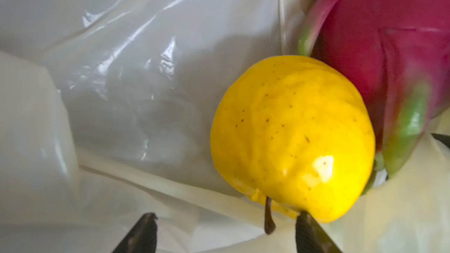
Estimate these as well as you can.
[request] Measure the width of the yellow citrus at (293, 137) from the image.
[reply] 7.1 cm
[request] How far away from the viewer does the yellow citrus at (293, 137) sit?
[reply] 9.4 cm
